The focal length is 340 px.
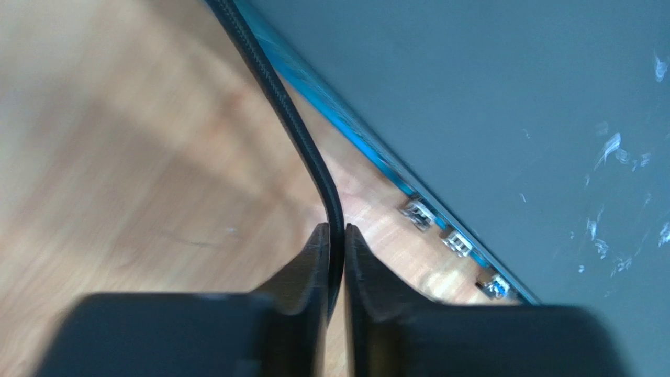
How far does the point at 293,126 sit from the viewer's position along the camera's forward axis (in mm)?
131

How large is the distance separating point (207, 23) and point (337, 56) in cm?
6.1

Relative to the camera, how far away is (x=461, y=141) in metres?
0.13

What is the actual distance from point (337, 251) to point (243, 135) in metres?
0.07

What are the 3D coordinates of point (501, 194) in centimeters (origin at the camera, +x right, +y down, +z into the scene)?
(6.9, 0.1, 14.4)

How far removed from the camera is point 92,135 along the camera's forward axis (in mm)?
134

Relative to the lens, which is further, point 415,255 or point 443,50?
point 415,255

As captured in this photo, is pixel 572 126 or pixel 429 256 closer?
pixel 572 126

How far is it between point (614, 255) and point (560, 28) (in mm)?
126

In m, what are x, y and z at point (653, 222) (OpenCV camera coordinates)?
(0.167, 0.016, 0.178)

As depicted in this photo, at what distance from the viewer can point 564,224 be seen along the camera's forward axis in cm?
16.1

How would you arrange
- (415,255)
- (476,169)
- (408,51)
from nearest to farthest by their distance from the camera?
(408,51) → (476,169) → (415,255)

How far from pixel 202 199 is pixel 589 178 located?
0.583 ft

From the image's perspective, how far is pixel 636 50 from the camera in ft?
0.45

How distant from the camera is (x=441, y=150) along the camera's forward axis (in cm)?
12.9

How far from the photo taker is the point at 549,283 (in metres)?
0.17

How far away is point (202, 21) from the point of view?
0.431 feet

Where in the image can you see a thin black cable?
(311,153)
